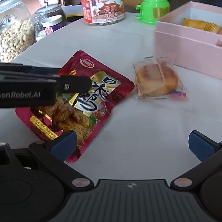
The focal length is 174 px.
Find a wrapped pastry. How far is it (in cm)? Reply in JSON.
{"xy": [156, 79], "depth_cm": 21.3}
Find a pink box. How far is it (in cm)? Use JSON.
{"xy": [218, 57], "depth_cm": 22.0}
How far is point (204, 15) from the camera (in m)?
0.361
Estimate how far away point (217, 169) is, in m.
0.063
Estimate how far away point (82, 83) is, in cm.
17.2
